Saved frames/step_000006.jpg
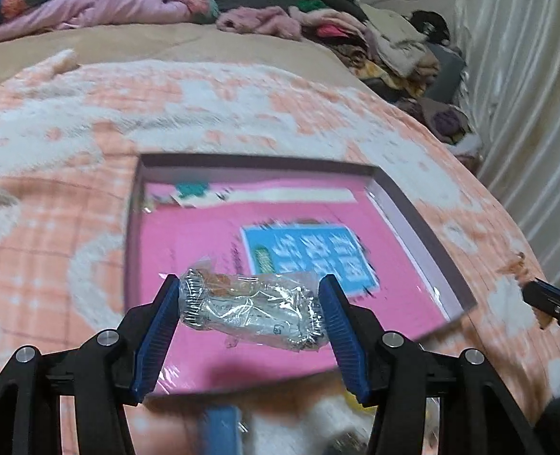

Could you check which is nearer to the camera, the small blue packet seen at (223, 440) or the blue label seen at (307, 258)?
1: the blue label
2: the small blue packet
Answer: 2
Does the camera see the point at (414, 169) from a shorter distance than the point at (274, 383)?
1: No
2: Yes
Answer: 1
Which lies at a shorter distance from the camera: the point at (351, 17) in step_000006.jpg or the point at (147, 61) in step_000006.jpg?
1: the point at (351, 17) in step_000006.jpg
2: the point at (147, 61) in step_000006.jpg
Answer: 2
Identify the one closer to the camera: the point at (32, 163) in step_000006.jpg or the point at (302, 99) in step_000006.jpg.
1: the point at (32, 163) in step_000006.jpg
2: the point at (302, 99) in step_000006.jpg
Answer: 1
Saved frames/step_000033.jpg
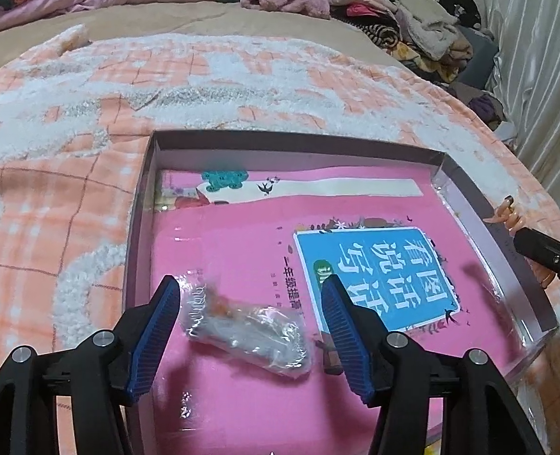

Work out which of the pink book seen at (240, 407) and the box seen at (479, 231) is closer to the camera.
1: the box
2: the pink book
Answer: 2
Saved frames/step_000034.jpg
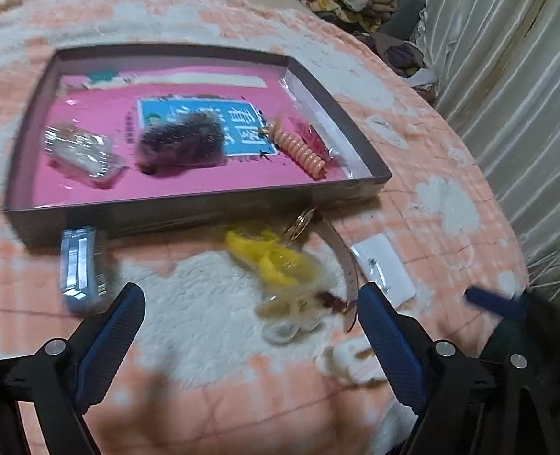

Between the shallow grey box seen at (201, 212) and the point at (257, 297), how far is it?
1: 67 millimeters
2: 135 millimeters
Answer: 1
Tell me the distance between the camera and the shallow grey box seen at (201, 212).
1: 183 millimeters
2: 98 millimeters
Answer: 1
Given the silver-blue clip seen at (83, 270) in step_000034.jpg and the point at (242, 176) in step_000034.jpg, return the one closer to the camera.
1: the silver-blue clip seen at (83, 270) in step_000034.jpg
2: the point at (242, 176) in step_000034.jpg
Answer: 1
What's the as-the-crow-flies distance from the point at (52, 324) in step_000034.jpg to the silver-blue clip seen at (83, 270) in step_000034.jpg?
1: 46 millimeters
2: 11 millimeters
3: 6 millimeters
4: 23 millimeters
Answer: 1
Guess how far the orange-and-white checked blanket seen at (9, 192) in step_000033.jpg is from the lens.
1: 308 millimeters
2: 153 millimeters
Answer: 2
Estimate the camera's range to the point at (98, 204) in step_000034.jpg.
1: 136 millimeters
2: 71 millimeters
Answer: 1
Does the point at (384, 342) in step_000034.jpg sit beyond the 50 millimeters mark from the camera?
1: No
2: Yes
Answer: 2
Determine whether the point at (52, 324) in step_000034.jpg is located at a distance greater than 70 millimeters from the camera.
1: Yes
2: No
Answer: 1
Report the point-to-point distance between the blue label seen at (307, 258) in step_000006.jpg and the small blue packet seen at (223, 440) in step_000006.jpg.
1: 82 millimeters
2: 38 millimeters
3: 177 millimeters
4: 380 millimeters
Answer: 3
